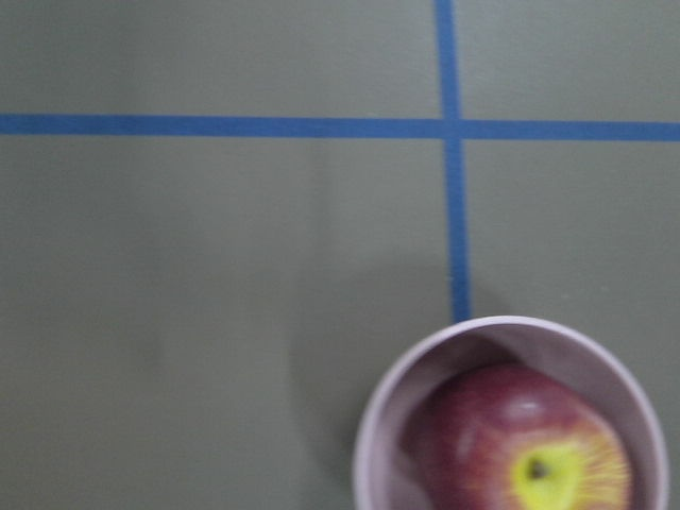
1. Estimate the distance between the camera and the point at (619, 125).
Approximately 256 mm
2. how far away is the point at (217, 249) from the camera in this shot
Approximately 237 mm
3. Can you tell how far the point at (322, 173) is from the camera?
Approximately 244 mm
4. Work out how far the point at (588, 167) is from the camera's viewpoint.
Approximately 254 mm
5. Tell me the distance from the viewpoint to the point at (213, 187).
Approximately 239 mm
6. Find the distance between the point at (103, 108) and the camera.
Approximately 238 mm
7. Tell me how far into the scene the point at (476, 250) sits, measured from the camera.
Approximately 247 mm
